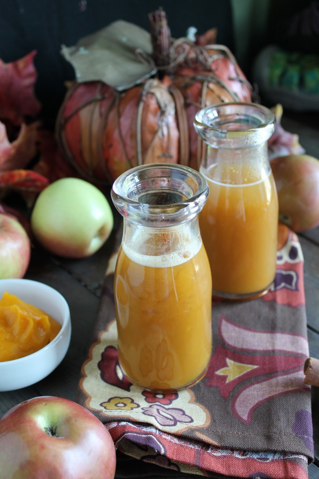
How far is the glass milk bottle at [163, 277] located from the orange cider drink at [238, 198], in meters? 0.098 m.
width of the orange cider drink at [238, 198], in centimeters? 5.0 cm.
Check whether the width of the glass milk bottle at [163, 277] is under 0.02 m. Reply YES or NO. NO.
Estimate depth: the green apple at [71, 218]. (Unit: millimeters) 612 mm.
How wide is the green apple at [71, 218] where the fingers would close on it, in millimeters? 67 mm.
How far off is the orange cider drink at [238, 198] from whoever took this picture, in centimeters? 51.9 cm.
